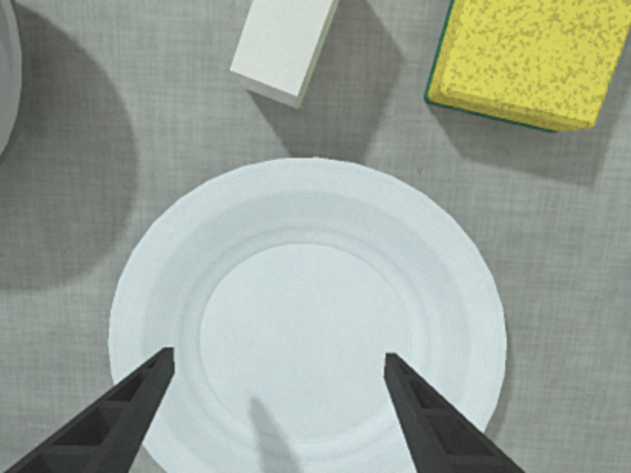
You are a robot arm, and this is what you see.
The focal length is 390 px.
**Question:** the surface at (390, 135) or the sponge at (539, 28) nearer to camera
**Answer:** the sponge at (539, 28)

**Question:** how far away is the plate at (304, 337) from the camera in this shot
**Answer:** 7.1 inches

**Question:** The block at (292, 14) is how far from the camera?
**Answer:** 5.1 inches

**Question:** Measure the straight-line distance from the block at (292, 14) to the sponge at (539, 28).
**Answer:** 3.4 inches

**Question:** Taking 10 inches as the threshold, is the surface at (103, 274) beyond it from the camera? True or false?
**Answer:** false

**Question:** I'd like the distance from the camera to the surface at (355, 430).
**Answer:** 7.5 inches

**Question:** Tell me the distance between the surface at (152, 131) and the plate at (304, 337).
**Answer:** 4.5 inches

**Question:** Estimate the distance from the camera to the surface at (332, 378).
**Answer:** 7.3 inches

